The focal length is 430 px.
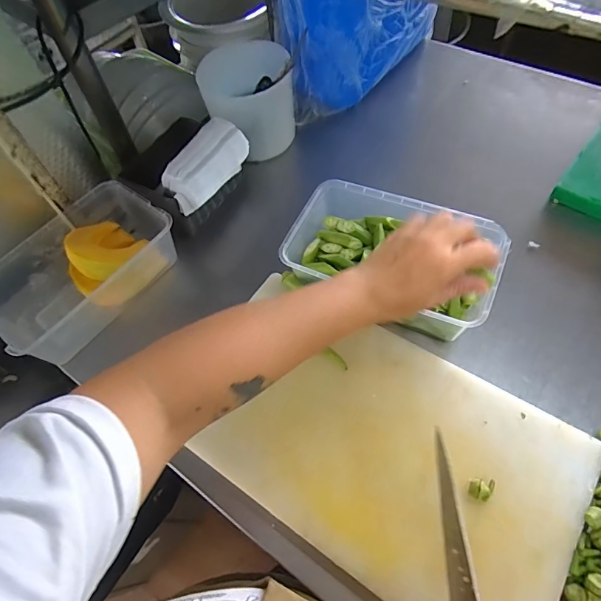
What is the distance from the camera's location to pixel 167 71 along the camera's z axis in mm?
906

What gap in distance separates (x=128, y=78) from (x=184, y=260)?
449mm

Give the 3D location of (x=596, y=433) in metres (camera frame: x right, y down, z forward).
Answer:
(0.318, 0.143, 0.458)

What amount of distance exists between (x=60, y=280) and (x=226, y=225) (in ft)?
0.871

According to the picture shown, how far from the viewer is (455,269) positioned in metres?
0.367

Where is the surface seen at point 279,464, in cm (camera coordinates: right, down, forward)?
(-2.3, 18.0, 46.7)

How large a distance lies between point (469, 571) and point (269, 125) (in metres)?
0.661

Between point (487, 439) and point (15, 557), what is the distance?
427 mm

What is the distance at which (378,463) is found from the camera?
18.00 inches

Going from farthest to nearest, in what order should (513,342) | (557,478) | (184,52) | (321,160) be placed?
(184,52) → (321,160) → (513,342) → (557,478)

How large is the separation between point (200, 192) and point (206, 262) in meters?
0.136

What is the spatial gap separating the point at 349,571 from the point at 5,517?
341 millimetres

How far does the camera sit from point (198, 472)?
45.8 centimetres

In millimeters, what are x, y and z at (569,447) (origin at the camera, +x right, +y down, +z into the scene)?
(282, 155, 447)

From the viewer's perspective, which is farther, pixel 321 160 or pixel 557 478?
pixel 321 160

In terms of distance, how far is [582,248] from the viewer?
1.926ft

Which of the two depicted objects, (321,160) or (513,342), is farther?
(321,160)

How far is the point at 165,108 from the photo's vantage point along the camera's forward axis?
861 millimetres

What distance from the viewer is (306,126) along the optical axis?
77.1 centimetres

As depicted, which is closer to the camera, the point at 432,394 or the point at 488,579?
the point at 488,579

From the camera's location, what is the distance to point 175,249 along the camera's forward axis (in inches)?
24.69

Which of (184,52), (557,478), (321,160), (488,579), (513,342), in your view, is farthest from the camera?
(184,52)

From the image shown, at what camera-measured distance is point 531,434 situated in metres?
0.457
